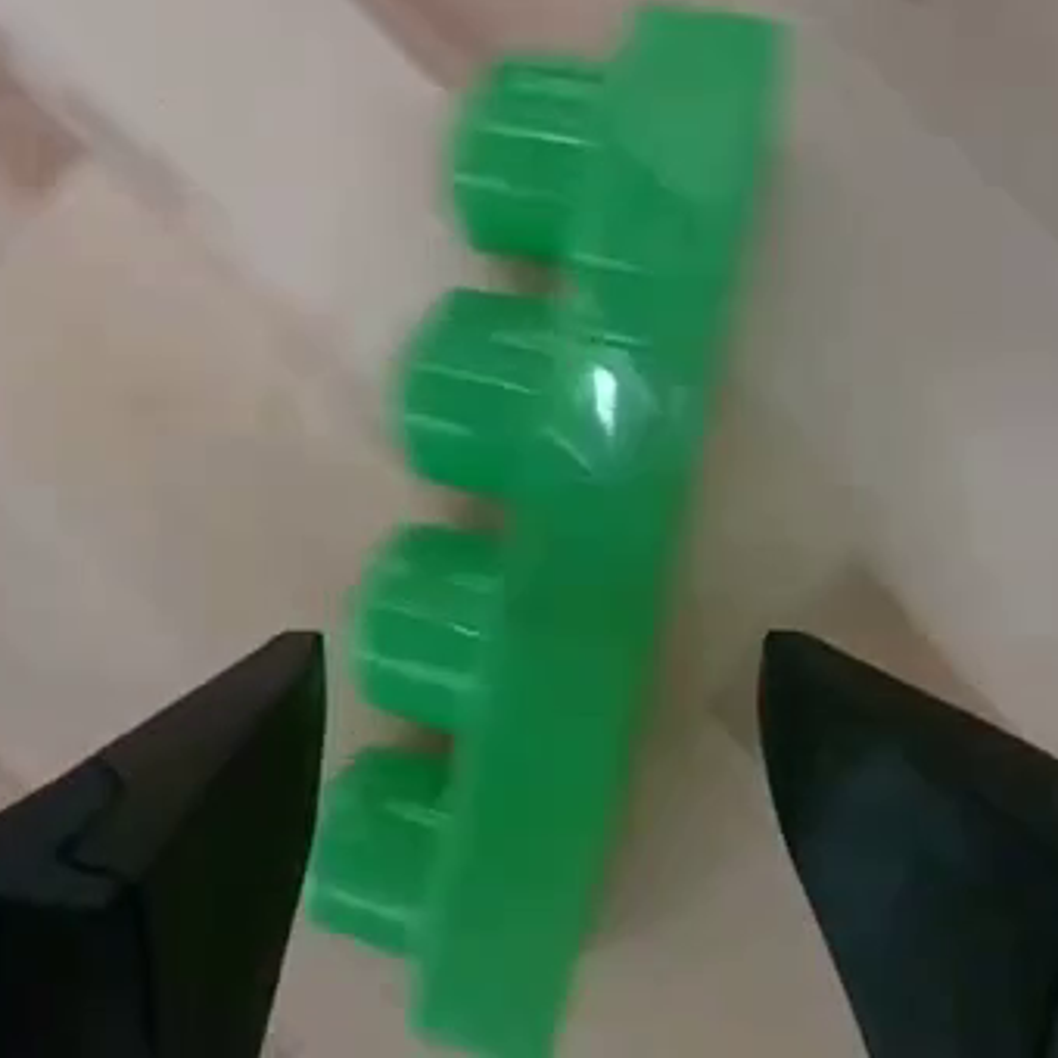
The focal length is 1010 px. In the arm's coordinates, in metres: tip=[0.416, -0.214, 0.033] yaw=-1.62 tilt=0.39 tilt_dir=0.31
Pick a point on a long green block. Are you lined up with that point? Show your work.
Long green block: pixel (583, 499)
Where the gripper would land: (556, 678)
Error right in the picture: about 0.003 m
Error up in the picture: about 0.020 m
Picture right, in the arm's axes = (cos(yaw), sin(yaw)) = (cos(-1.62), sin(-1.62)) = (-0.049, -0.999)
Picture up, in the arm's axes = (-sin(yaw), cos(yaw)) = (0.999, -0.049)
Move = error right * picture right + error up * picture up = 0.003 * (-0.049, -0.999) + 0.020 * (0.999, -0.049) = (0.020, -0.004) m
Goal = tip + move = (0.416, -0.214) + (0.020, -0.004) = (0.436, -0.218) m
Distance to move = sqrt(0.020^2 + (-0.004)^2) = 0.02040 m
Lined up (within 0.02 m)? 0.02040 >= 0.02, so no
